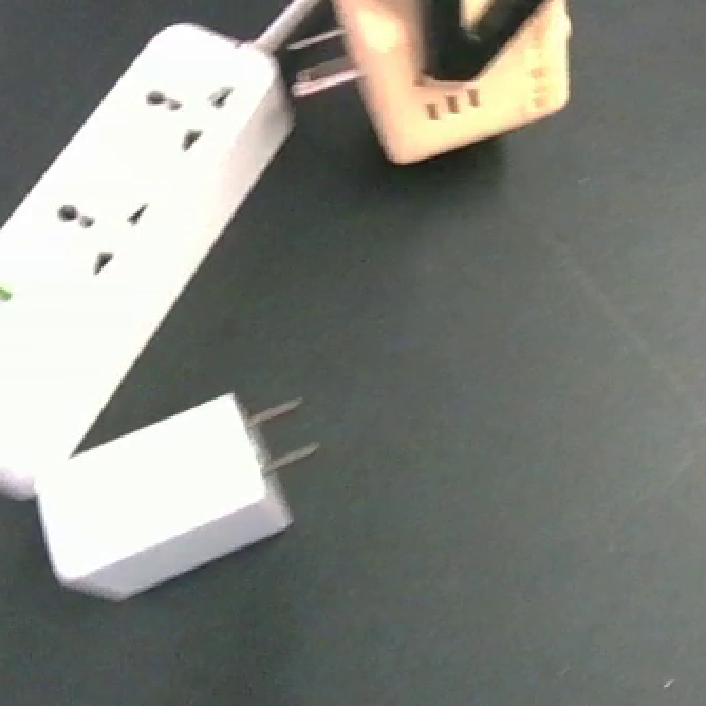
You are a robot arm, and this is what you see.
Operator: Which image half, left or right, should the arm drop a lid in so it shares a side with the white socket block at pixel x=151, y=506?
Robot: left
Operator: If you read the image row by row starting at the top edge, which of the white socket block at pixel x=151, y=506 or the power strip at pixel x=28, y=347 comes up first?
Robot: the power strip
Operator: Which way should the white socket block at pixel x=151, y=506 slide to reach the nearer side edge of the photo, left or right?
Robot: left
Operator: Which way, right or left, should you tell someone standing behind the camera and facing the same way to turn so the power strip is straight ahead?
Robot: left
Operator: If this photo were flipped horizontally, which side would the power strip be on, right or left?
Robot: right
